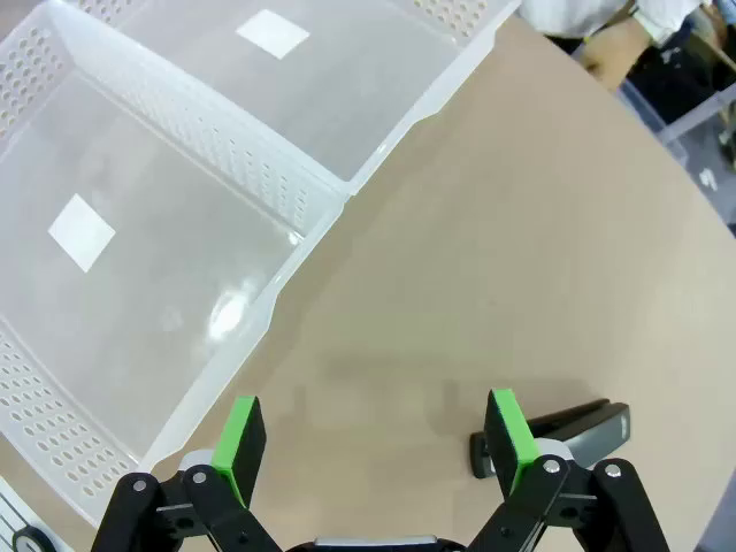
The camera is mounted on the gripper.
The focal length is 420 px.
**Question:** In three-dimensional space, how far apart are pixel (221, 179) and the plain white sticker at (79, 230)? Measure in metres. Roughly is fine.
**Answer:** 0.11 metres

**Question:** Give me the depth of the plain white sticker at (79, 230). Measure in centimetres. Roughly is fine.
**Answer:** 24 centimetres

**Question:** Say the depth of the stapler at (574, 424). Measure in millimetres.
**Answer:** 240 millimetres

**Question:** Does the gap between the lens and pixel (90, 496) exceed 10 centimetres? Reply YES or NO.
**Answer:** YES

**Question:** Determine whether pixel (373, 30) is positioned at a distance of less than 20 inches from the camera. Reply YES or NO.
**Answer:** YES

